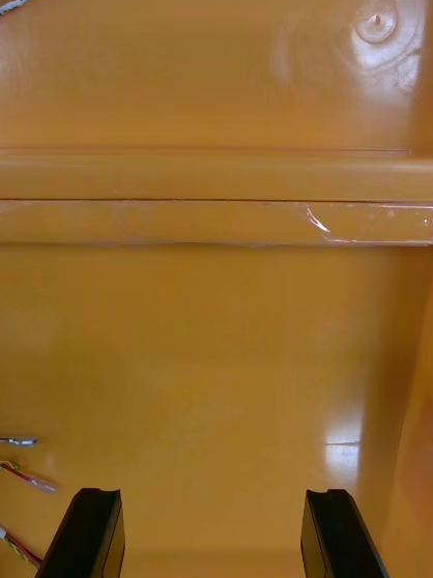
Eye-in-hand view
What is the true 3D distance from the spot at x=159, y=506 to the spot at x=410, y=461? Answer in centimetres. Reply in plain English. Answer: The 3D distance between the spot at x=159, y=506 and the spot at x=410, y=461 comes to 16.4 centimetres.
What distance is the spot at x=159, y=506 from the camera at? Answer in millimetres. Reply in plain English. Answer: From where the picture was taken, the spot at x=159, y=506 is about 266 millimetres away.
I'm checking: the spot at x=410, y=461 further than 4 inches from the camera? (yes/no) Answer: Yes.
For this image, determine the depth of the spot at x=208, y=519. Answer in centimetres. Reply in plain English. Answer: The spot at x=208, y=519 has a depth from the camera of 27.0 centimetres.
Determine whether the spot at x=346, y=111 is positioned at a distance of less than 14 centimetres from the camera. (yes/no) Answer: No.
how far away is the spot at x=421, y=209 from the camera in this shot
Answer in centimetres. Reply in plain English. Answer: Along the camera's viewing axis, the spot at x=421, y=209 is 15.0 centimetres out.
